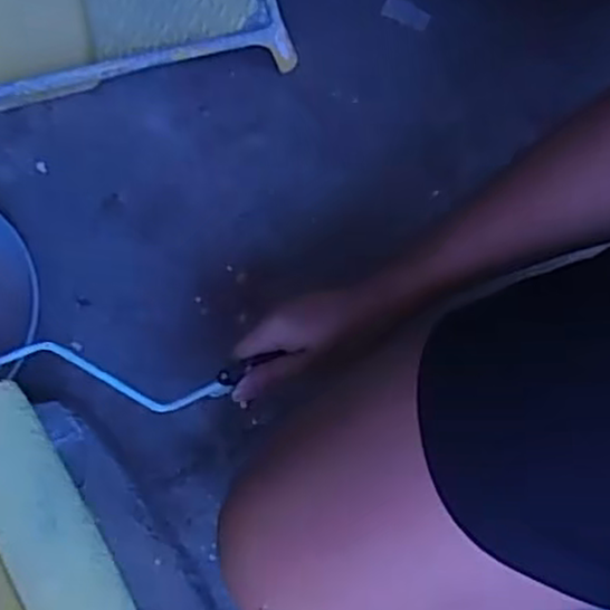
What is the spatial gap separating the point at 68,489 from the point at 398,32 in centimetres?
54.0

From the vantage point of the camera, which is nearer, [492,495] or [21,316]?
[492,495]

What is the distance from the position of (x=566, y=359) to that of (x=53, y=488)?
0.324m

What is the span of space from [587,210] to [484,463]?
0.563 feet

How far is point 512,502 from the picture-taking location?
0.437 m

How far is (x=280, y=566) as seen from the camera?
0.464m

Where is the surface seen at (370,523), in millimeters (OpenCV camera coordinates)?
(36, 118, 449)

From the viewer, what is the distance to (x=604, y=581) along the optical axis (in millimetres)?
440

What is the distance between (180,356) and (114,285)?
9.4cm

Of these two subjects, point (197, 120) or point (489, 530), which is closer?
point (489, 530)

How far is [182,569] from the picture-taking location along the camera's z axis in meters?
0.735

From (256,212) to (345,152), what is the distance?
10.6 cm

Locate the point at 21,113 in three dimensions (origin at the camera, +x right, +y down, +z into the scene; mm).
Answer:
(-274, -186, 806)

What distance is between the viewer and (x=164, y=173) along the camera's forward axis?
80.2 centimetres

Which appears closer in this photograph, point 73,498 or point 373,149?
point 73,498

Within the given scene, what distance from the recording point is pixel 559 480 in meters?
0.435

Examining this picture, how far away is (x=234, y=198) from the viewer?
2.615 feet

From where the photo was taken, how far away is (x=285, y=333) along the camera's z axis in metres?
0.607

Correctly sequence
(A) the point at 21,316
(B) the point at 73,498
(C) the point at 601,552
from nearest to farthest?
(C) the point at 601,552, (B) the point at 73,498, (A) the point at 21,316

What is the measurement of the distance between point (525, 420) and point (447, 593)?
10.8 cm

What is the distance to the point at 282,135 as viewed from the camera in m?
0.798

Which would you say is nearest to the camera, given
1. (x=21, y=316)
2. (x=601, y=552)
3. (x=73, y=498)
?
(x=601, y=552)

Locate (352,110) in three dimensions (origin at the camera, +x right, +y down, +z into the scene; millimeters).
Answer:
(47, -192, 812)
